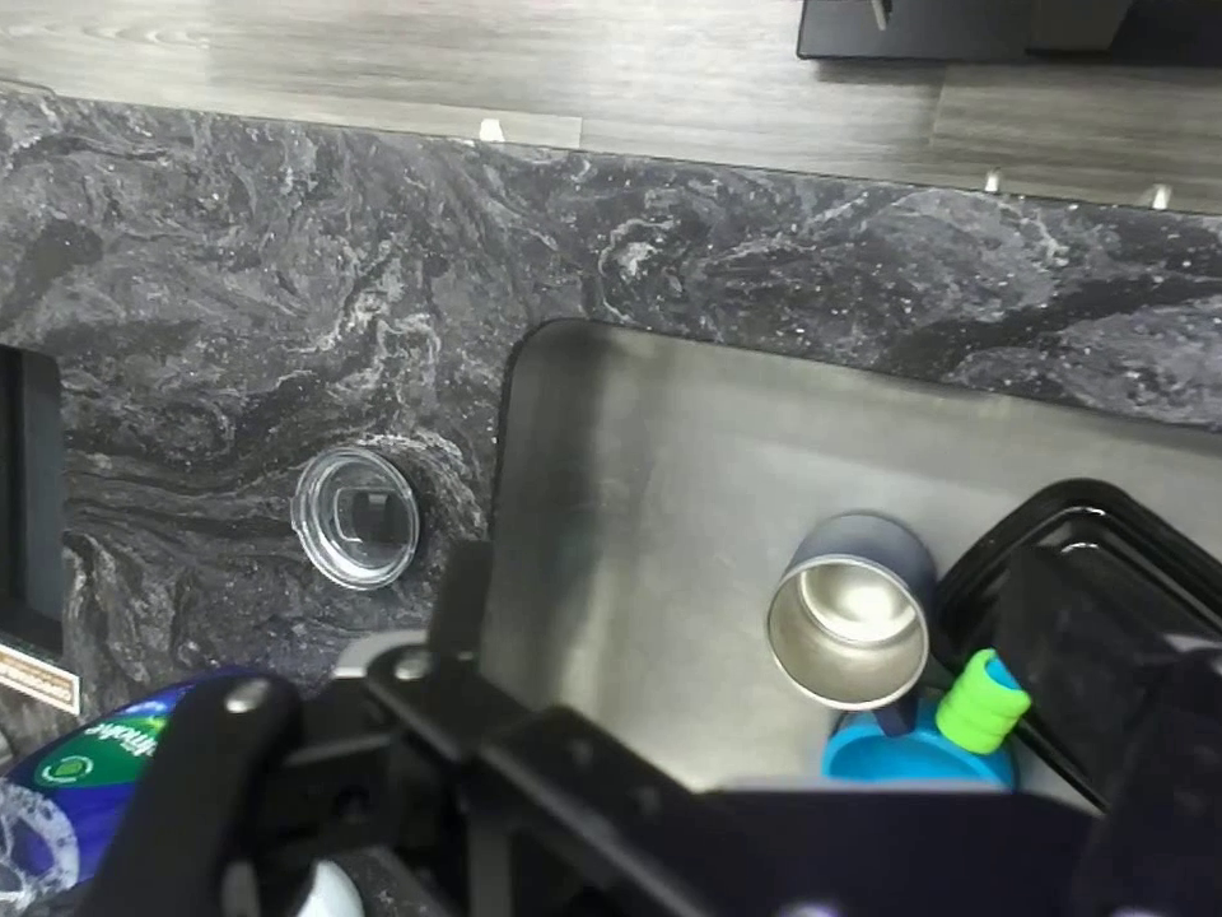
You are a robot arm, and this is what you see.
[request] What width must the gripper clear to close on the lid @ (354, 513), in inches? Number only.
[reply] 3.7
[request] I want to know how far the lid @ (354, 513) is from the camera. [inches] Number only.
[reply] 23.7
